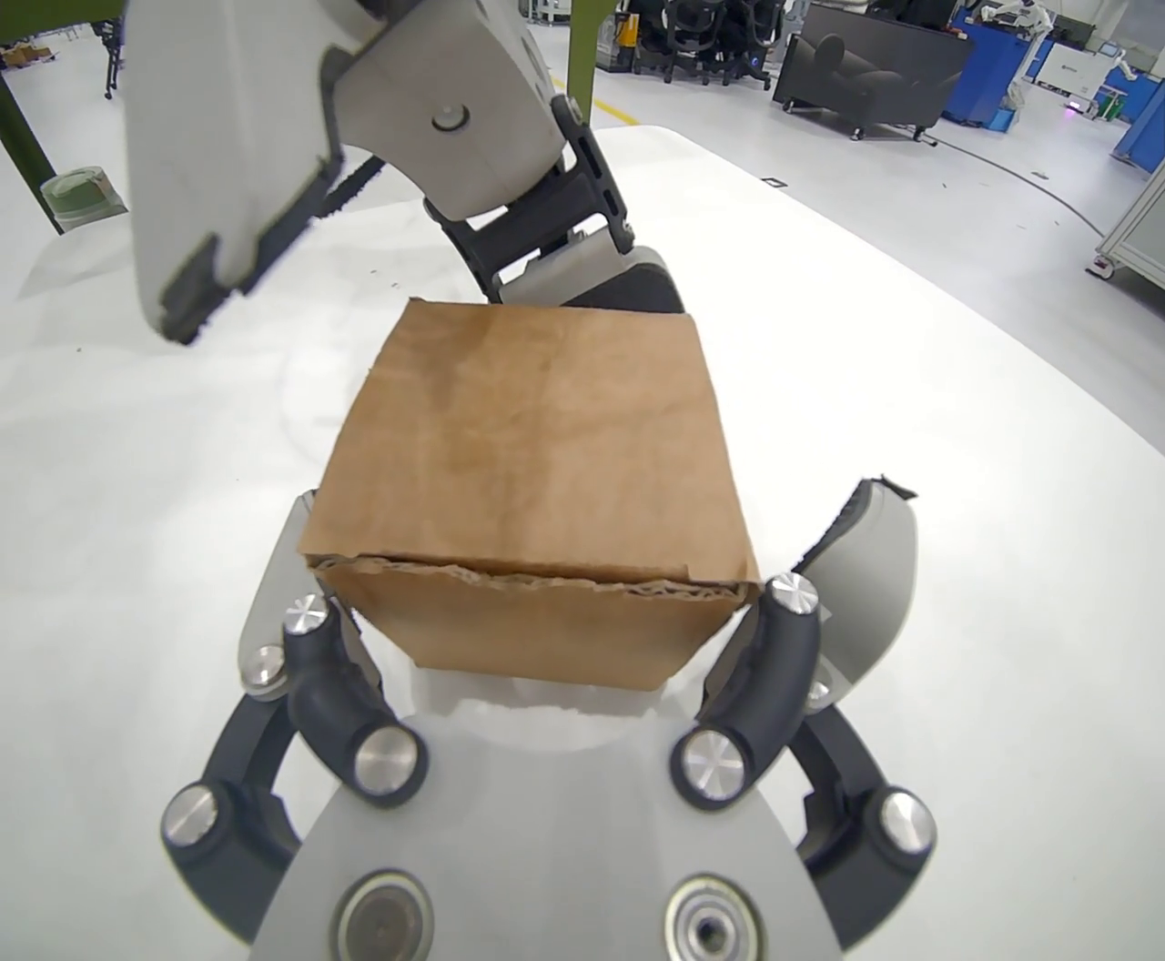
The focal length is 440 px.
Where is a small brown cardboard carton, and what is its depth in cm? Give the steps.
Location: (528, 501)
Endpoints: (322, 480), (740, 507)
Size in pixels = sqrt((740 - 322)**2 + (507 - 480)**2) = 419 px
Actual size ~ 7.8 cm
Distance = focal length * actual size / size in pixels = 440 * 7.8 / 419 = 8.2 cm
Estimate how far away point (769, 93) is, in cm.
353.8
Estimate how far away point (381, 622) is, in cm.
9.7
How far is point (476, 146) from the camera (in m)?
0.101
